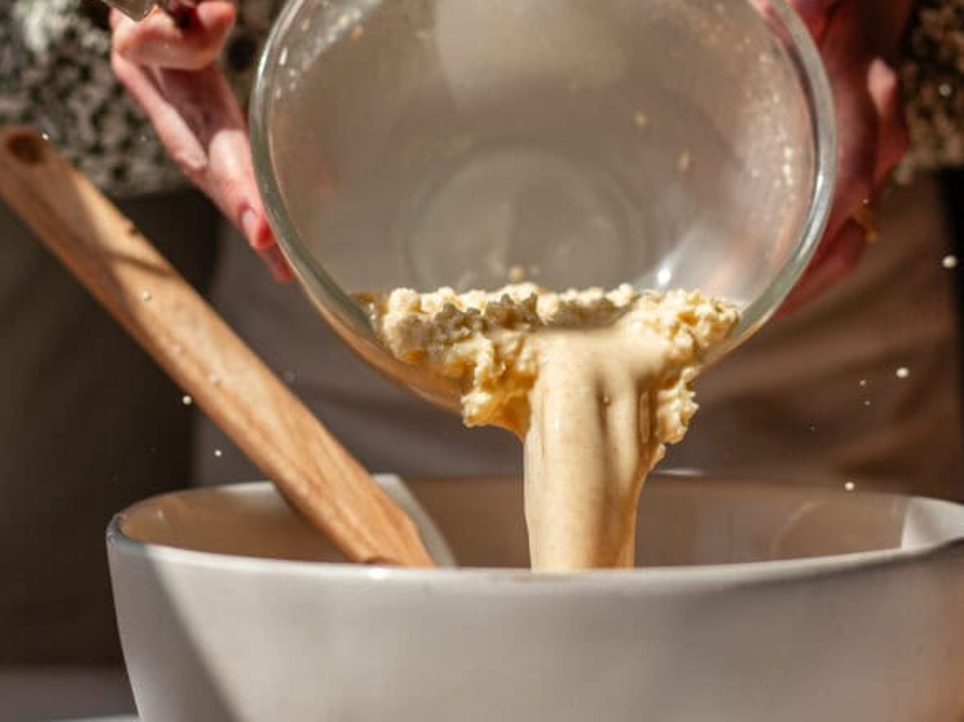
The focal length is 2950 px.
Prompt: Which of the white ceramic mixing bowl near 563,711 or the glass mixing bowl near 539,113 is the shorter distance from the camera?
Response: The white ceramic mixing bowl

